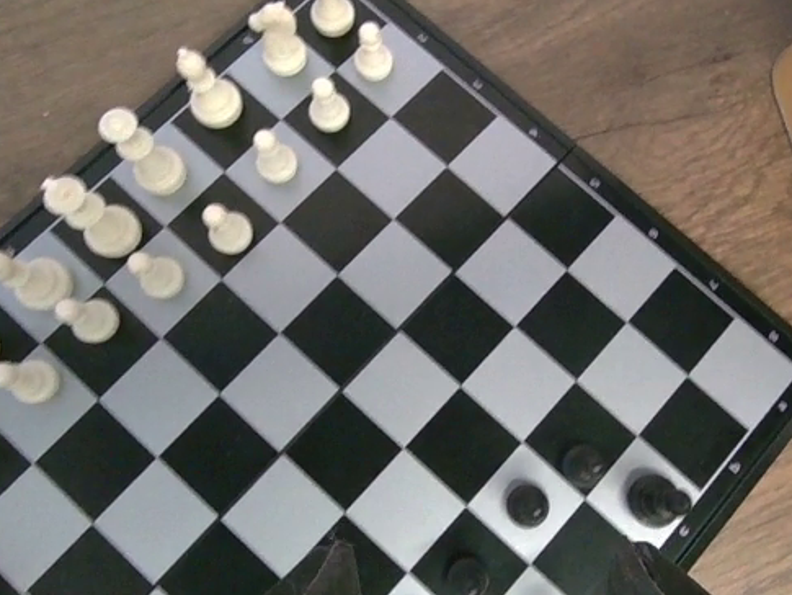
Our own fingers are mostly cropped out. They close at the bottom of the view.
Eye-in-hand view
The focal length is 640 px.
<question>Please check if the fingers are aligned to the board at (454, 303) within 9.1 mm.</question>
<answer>no</answer>
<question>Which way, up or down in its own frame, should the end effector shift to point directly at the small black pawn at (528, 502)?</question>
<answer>down</answer>
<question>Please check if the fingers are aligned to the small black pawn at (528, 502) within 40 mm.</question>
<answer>no</answer>
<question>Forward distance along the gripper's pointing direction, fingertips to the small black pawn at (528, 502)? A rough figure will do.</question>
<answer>114 mm</answer>
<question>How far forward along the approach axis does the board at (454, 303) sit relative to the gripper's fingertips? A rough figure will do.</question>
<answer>164 mm</answer>
